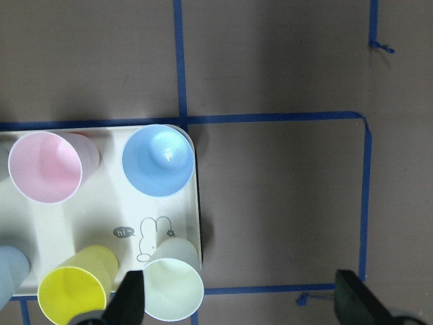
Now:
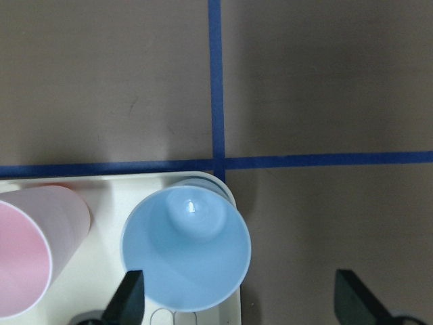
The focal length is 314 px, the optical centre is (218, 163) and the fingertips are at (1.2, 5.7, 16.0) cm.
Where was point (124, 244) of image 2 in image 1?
[123, 163]
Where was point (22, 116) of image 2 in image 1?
[52, 87]
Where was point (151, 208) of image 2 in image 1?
[139, 144]
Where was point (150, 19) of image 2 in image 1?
[135, 22]
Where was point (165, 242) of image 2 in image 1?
[148, 169]
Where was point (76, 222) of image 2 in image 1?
[92, 155]
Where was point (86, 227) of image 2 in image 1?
[97, 162]
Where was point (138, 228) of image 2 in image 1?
[131, 155]
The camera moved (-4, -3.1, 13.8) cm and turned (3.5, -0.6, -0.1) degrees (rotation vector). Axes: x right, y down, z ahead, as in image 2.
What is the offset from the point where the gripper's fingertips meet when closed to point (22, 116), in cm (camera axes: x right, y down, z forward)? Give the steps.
Match in image 1: (52, 87)
Lens distortion: small
With the camera's turn undone = (52, 87) rotated by (-3.5, 0.6, 0.1) degrees = (58, 107)
Disparity in x = 58 − 22 = 36 px
Pixels from centre = 58 − 218 = -160 px
Depth = (focal length × move right − pixels from centre × move ahead) / disparity = (314 × (-4) − (-160) × 13.8) / 36 = (-1256 − (-2208)) / 36 = 952 / 36 = 26.4 cm
Right of the camera = (x − centre x) × depth / focal length = (22 − 218) × 26.4 / 314 = -16.5 cm
Down from the camera = (y − centre y) × depth / focal length = (116 − 163) × 26.4 / 314 = -4.0 cm
Offset = (right, down, depth) − fingertips = (-16.5, -4.0, 26.4) − (1.2, 5.7, 16.0) = (-17.7, -9.7, 10.4) cm
Would the fingertips close on that exact spot? no
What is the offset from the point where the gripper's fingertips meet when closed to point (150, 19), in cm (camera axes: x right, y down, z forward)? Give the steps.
Match in image 1: (135, 22)
Lens distortion: small
With the camera's turn undone = (135, 22) rotated by (-3.5, 0.6, 0.1) degrees = (141, 45)
Disparity in y = 45 − 19 = 26 px
Pixels from centre = 45 − 163 = -118 px
Depth = (focal length × move down − pixels from centre × move ahead) / disparity = (314 × (-3.1) − (-118) × 13.8) / 26 = (-973.4 − (-1628.4)) / 26 = 655 / 26 = 25.2 cm
Right of the camera = (x − centre x) × depth / focal length = (150 − 218) × 25.2 / 314 = -5.5 cm
Down from the camera = (y − centre y) × depth / focal length = (19 − 163) × 25.2 / 314 = -11.6 cm
Offset = (right, down, depth) − fingertips = (-5.5, -11.6, 25.2) − (1.2, 5.7, 16.0) = (-6.7, -17.3, 9.2) cm
Would the fingertips close on that exact spot? no
